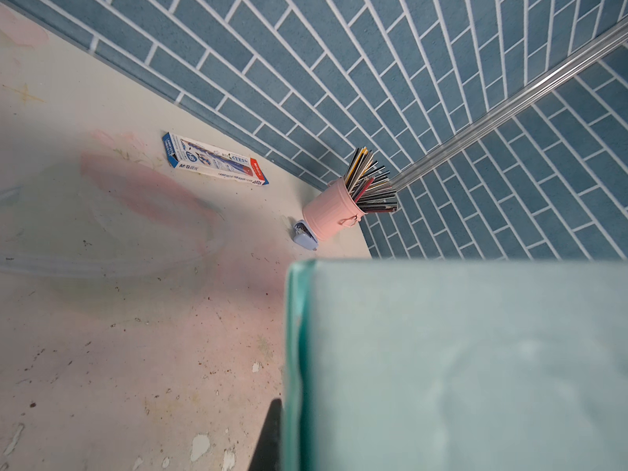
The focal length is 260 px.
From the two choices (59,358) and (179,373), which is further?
(179,373)

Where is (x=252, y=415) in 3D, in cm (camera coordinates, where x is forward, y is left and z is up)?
(28.7, 7.2, -19.4)

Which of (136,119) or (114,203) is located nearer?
(114,203)

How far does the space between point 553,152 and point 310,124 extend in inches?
23.27

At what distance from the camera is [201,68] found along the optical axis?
0.446 m

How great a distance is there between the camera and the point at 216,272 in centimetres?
34.2

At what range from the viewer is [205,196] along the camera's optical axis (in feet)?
1.294

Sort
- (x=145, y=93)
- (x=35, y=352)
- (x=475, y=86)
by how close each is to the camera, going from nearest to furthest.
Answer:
(x=35, y=352) < (x=145, y=93) < (x=475, y=86)

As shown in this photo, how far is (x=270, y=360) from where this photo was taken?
13.52 inches

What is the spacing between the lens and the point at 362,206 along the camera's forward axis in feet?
1.945

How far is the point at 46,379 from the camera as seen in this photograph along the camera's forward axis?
6.77 inches

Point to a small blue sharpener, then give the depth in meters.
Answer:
(305, 236), 0.526 meters

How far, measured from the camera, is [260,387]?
31.1 cm

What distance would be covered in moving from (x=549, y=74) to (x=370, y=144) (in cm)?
43.3

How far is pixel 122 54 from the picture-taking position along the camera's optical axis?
1.296ft

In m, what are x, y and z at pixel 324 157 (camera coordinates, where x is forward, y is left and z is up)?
(0.718, -0.023, 0.187)

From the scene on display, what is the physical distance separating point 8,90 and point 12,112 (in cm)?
2.5

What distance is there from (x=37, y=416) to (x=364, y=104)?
67.0 cm

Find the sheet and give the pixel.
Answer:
(475, 367)
